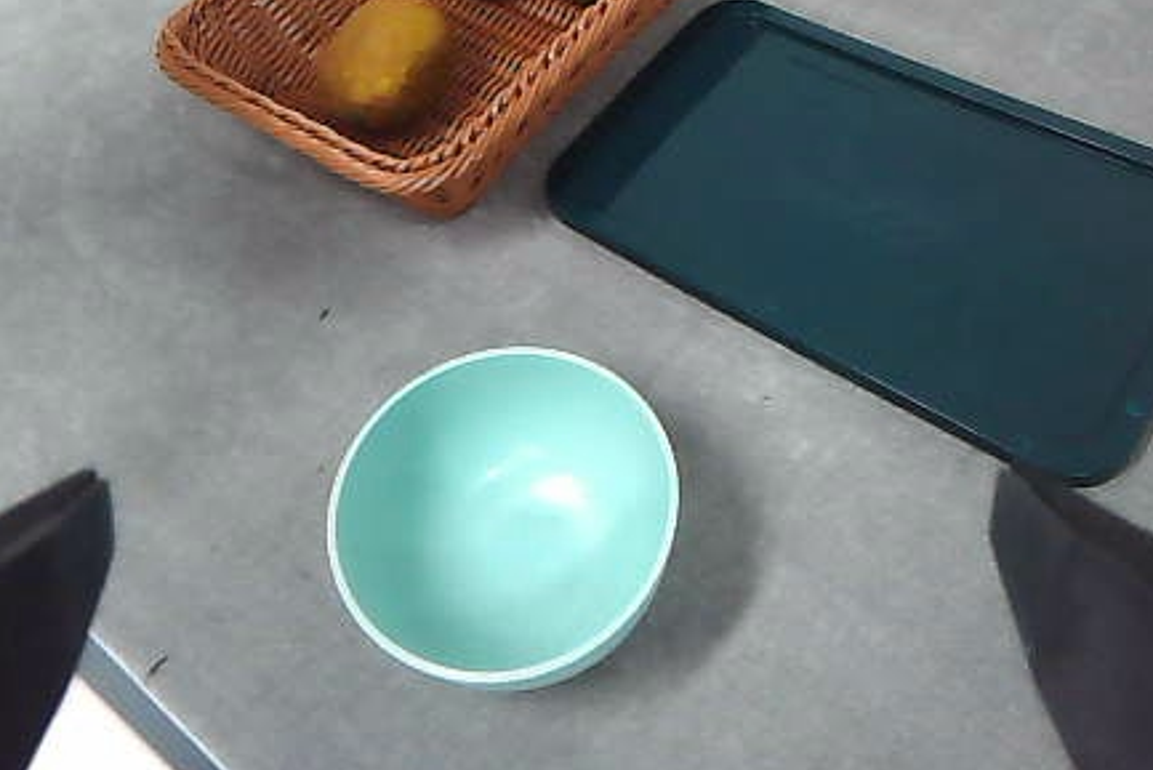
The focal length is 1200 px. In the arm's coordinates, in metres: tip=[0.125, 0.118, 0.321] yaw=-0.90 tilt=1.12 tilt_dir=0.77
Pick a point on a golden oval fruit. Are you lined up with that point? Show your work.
Golden oval fruit: pixel (384, 59)
Spot straight below the gripper: below the image
Gap right in the image ≈ -0.125 m
Gap up in the image ≈ 0.364 m
Image right, in the arm's axes = (cos(yaw), sin(yaw)) = (cos(-0.90), sin(-0.90)) = (0.622, -0.783)
Image up, in the arm's axes = (-sin(yaw), cos(yaw)) = (0.783, 0.622)
Move = gap right × image right + gap up × image up = -0.125 × (0.622, -0.783) + 0.364 × (0.783, 0.622) = (0.207, 0.324) m
Target = tip + move = (0.125, 0.118) + (0.207, 0.324) = (0.332, 0.442) m
Length of the move = √(0.207² + 0.324²) = 0.384 m
Lined up (within 0.02 m)? 0.384 ≥ 0.02, so no
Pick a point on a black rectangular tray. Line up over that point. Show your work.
Black rectangular tray: pixel (904, 222)
Spot straight below the gripper: below the image
Gap right in the image ≈ 0.094 m
Gap up in the image ≈ 0.282 m
Image right, in the arm's axes = (cos(yaw), sin(yaw)) = (cos(-0.90), sin(-0.90)) = (0.622, -0.783)
Image up, in the arm's axes = (-sin(yaw), cos(yaw)) = (0.783, 0.622)
Move = gap right × image right + gap up × image up = 0.094 × (0.622, -0.783) + 0.282 × (0.783, 0.622) = (0.279, 0.102) m
Target = tip + move = (0.125, 0.118) + (0.279, 0.102) = (0.404, 0.220) m
Length of the move = √(0.279² + 0.102²) = 0.297 m
Lined up before the move (within 0.02 m)? 0.297 ≥ 0.02, so no
